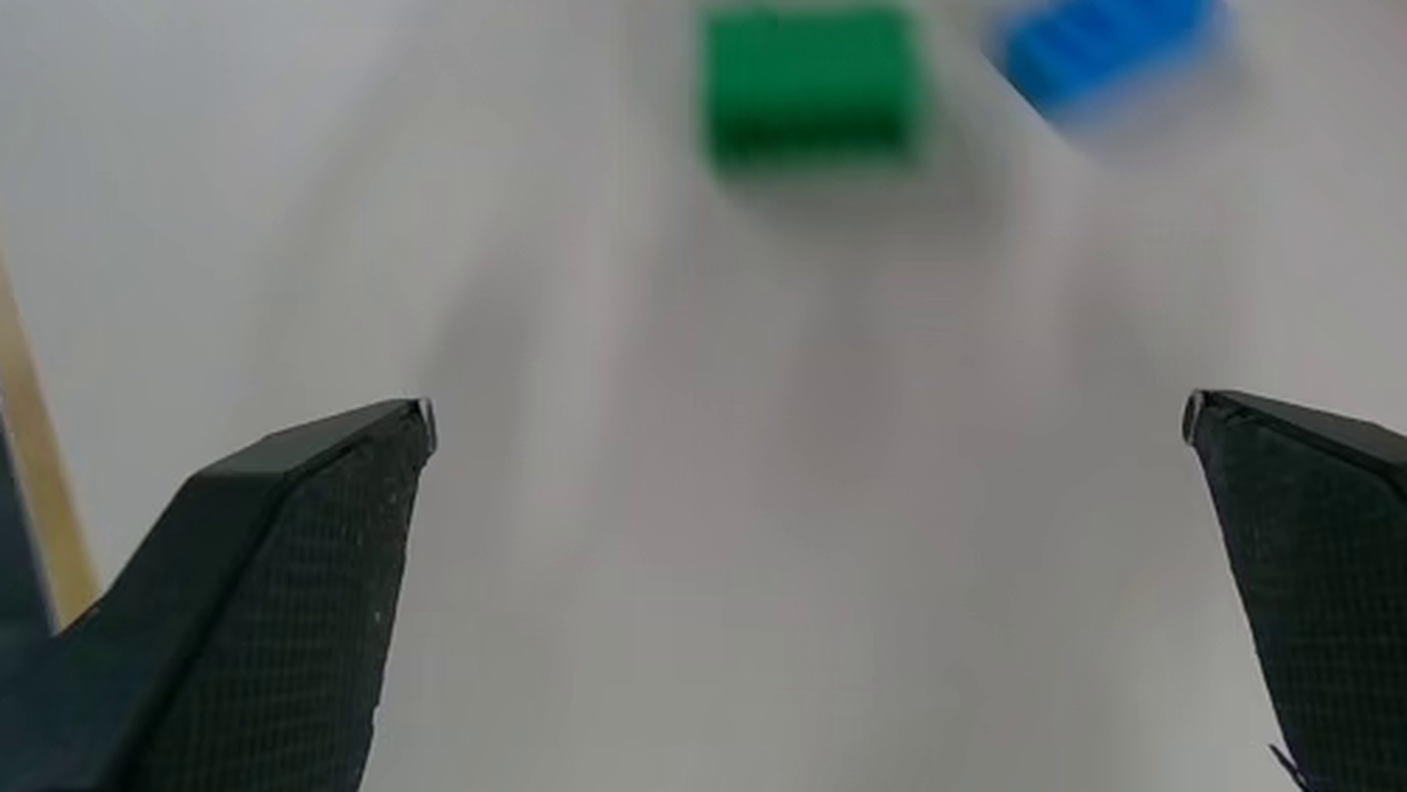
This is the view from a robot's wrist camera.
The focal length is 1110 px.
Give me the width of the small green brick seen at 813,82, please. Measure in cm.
I'd estimate 3.3 cm.
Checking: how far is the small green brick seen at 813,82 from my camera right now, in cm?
Close to 16.4 cm.
